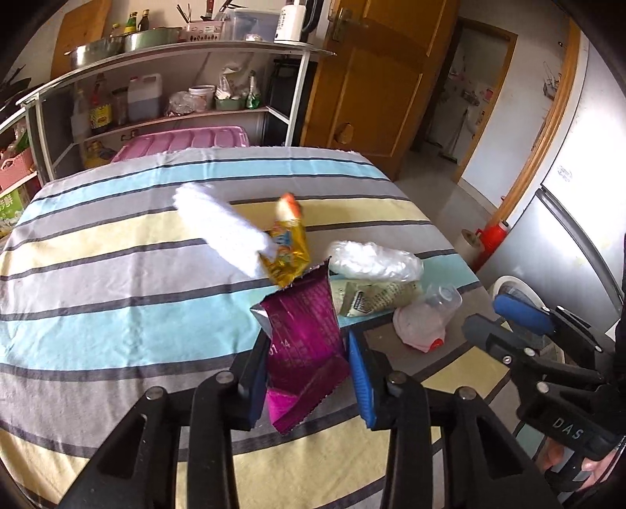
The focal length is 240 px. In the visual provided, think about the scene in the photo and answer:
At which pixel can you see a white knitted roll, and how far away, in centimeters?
(223, 231), 16.8 centimeters

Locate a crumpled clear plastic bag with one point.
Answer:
(374, 262)

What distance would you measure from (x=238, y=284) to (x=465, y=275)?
23.0cm

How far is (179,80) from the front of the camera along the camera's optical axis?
740 mm

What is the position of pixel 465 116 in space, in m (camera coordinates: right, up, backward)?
(2.253, 2.202, -2.396)

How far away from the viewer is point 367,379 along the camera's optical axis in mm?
77

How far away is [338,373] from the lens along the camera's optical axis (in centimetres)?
11.0

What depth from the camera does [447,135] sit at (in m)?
2.56

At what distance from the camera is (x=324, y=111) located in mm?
945

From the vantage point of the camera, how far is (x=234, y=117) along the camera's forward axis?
3.078ft

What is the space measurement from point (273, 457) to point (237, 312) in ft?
0.30

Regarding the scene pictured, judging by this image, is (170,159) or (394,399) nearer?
(394,399)

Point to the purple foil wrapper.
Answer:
[303,345]

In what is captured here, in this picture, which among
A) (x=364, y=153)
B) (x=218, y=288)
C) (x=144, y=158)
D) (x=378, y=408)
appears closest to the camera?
(x=378, y=408)

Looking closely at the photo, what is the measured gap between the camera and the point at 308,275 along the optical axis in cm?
11.6

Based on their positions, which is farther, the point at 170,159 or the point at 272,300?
the point at 170,159

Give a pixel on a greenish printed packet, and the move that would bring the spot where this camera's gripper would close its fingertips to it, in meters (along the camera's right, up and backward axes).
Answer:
[372, 300], offset (0.044, 0.013, -0.033)

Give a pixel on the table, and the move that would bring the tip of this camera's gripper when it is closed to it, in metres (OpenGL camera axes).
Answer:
[117, 298], offset (-0.137, 0.014, 0.000)

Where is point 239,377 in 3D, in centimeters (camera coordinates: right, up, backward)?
(-2.5, -3.8, -7.7)

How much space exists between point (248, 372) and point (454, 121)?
3.73 metres

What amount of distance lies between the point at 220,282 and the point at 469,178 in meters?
2.63

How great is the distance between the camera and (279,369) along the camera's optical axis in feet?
0.32

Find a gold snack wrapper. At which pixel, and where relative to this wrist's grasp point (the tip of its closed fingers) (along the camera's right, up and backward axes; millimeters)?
(288, 251), offset (-15, 47, -38)
